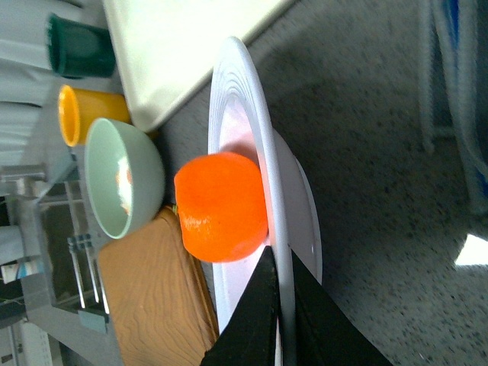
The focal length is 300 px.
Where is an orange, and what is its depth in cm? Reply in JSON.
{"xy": [219, 192], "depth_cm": 15.2}
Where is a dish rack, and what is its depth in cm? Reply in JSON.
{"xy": [458, 22], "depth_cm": 12.6}
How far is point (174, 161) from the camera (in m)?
0.330
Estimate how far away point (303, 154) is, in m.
0.206
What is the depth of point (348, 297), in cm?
19.1
